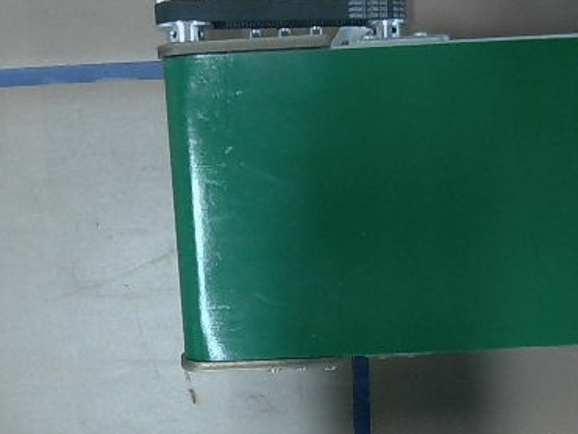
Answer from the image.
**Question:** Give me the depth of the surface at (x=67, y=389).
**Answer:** The estimated depth of the surface at (x=67, y=389) from the camera is 0.435 m.

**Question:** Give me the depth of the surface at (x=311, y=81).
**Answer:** The estimated depth of the surface at (x=311, y=81) from the camera is 0.343 m.

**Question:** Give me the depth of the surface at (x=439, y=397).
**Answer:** The estimated depth of the surface at (x=439, y=397) from the camera is 0.436 m.

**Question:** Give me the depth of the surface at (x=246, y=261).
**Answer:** The estimated depth of the surface at (x=246, y=261) from the camera is 0.353 m.

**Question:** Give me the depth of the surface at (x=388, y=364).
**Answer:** The estimated depth of the surface at (x=388, y=364) from the camera is 0.434 m.

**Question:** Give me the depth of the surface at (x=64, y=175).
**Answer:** The estimated depth of the surface at (x=64, y=175) from the camera is 0.418 m.

